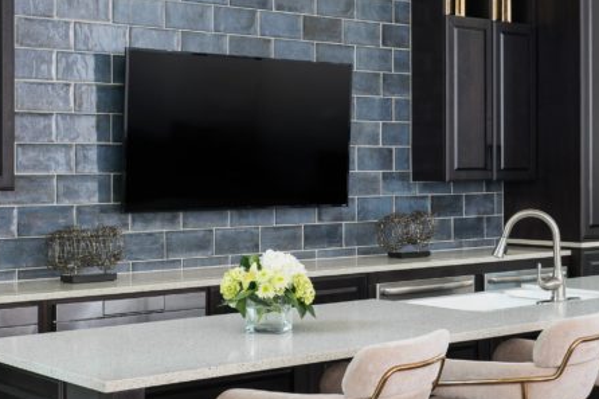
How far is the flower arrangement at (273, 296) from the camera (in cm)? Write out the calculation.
Edges: (219, 291), (315, 291)
Real size ≈ 30.0 cm
Apparent size = 315 - 219 = 96 px
Focal length ≈ 1130 px
Distance from the camera = focal length * real size / apparent size = 1130 * 30.0 / 96 = 353.1 cm
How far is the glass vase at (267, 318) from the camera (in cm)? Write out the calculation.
Edges: (244, 315), (296, 315)
Real size ≈ 16.6 cm
Apparent size = 296 - 244 = 52 px
Distance from the camera = focal length * real size / apparent size = 1130 * 16.6 / 52 = 360.7 cm
